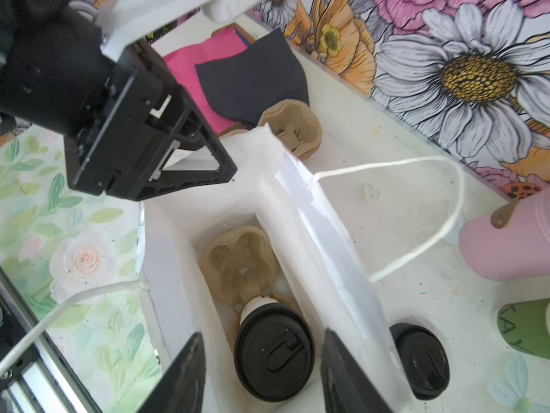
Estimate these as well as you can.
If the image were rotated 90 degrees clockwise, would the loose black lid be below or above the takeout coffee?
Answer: Below.
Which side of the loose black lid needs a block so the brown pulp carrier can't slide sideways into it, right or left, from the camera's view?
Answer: Left.
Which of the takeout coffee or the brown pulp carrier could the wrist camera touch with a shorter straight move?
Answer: The takeout coffee.
